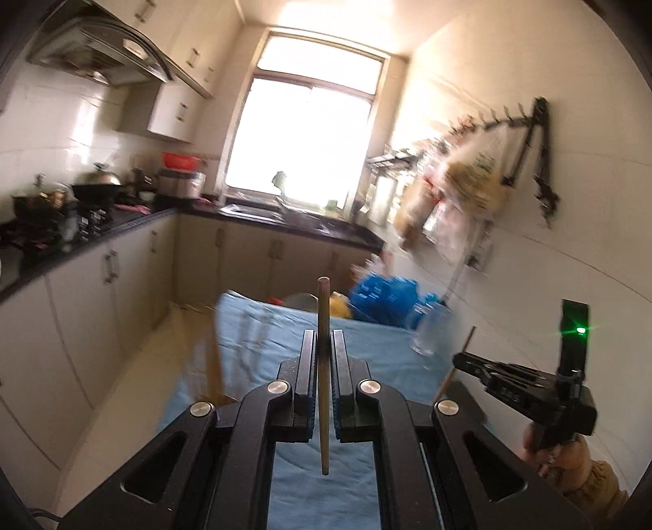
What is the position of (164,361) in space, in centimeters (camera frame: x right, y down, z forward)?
(-92.5, 51.4, 117.7)

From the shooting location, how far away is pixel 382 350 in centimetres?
68.1

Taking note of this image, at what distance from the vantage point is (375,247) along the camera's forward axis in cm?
168.9

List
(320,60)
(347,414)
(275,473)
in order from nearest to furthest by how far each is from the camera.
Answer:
(347,414)
(275,473)
(320,60)

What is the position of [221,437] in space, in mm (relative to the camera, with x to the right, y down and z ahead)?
(-30, 48, 57)

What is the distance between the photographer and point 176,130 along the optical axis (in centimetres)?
140.2

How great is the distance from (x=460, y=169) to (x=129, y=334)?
1.68m

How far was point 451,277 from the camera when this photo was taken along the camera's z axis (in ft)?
3.05

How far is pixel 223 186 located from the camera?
71.55 inches

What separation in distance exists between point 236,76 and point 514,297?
2443 mm

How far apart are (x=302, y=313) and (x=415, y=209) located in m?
0.76

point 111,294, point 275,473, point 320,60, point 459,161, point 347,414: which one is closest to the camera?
point 347,414

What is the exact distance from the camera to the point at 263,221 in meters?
1.58

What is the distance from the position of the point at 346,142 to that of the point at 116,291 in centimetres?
205.9

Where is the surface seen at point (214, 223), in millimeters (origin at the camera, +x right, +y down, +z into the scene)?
(-722, -325, 1528)

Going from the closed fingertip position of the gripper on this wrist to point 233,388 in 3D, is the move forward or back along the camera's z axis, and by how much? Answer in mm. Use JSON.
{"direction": "forward", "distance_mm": 283}

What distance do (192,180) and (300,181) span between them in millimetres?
975

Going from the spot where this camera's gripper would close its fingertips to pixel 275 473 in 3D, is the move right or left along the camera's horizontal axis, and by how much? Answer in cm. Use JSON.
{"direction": "left", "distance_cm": 7.1}

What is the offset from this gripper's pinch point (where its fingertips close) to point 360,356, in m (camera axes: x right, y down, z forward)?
(0.098, 0.185, 0.496)

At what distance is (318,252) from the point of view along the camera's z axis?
1.67 metres

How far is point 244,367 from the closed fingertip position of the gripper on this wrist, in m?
0.42

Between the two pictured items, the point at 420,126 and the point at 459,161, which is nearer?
the point at 459,161

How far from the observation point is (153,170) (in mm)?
1631

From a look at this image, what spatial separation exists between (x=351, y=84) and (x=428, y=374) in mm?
2348

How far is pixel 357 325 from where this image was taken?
2.564 feet

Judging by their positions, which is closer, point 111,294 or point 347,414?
point 347,414

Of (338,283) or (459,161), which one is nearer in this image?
(459,161)
